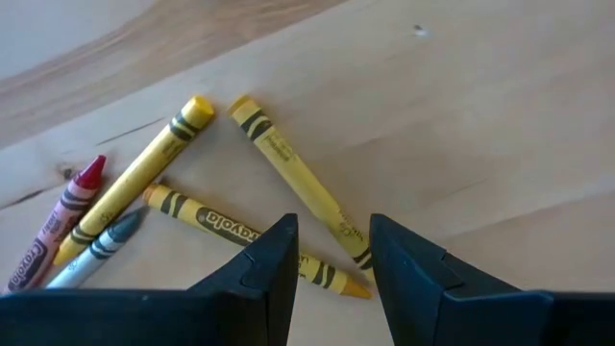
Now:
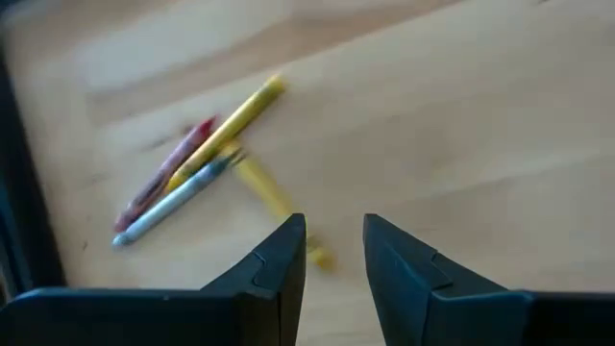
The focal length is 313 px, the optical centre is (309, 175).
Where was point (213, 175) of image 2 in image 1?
[124, 237]
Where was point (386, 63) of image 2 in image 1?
[369, 62]
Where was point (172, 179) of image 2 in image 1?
[62, 248]
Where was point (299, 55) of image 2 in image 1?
[227, 50]
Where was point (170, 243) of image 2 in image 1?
hidden
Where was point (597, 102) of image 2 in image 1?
out of view
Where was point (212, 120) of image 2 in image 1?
[103, 163]
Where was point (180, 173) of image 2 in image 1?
[71, 241]
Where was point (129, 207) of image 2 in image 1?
[6, 287]
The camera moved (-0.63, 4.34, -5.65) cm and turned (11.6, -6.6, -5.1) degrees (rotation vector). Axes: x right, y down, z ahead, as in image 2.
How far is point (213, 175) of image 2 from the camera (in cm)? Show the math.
Same point in image 1: (124, 237)
Lens distortion: small
Corrected for the turn = (124, 237) rotated by (-11.6, 6.6, 5.1) degrees = (154, 285)
Shift in y = 285 - 175 = 110 px
Pixels from centre = 285 - 175 = 110 px
Depth = (focal length * move down - pixels from centre * move ahead) / shift = (313 * 4.34 - 110 * (-5.65)) / 110 = (1358.42 - (-621.5)) / 110 = 1979.92 / 110 = 18.0 cm
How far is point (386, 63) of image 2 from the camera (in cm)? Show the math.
Same point in image 1: (369, 62)
Lens distortion: small
Corrected for the turn = (369, 62) rotated by (-11.6, 6.6, 5.1) degrees = (410, 134)
Shift in y = 134 - 63 = 71 px
Pixels from centre = 134 - 175 = -41 px
Depth = (focal length * move down - pixels from centre * move ahead) / shift = (313 * 4.34 - (-41) * (-5.65)) / 71 = (1358.42 - 231.65) / 71 = 1126.77 / 71 = 15.9 cm
